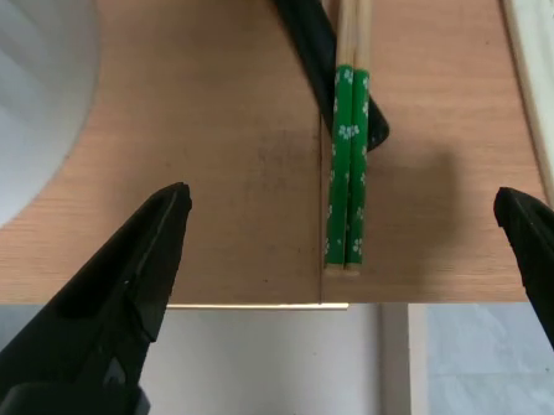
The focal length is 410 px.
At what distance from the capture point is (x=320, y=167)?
0.192 meters

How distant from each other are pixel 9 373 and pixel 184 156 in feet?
0.441

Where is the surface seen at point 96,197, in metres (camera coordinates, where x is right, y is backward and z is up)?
(-0.082, -0.192, 0.005)

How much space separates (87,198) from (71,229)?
0.015m

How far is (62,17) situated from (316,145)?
11.0 cm

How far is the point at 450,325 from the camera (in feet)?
3.012

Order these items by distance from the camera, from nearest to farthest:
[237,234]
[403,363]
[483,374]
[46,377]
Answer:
[46,377]
[237,234]
[403,363]
[483,374]

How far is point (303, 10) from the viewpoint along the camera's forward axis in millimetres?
191

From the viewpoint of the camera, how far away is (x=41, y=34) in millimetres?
138

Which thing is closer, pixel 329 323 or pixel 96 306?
pixel 96 306

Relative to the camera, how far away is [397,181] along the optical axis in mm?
191

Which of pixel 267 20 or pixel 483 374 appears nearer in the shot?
pixel 267 20

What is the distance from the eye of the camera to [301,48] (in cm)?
19.3

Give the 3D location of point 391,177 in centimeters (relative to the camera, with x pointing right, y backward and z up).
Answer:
(5.5, -19.2, 1.5)

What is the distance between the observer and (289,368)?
1.838ft

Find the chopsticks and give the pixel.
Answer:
(347,171)

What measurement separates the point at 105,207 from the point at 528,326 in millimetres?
1024

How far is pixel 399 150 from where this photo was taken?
195mm
